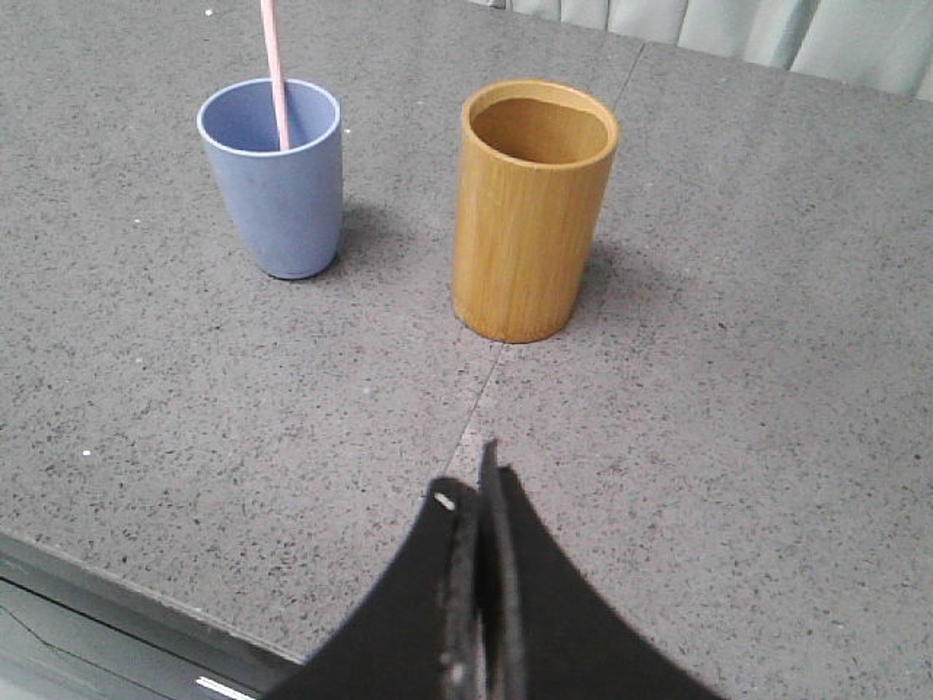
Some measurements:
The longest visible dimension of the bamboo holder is one hundred forty-eight millimetres.
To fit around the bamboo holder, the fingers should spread seventy-four millimetres.
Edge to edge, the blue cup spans seventy millimetres.
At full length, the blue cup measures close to one hundred sixteen millimetres.
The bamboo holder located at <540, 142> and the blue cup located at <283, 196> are one hundred forty-nine millimetres apart.
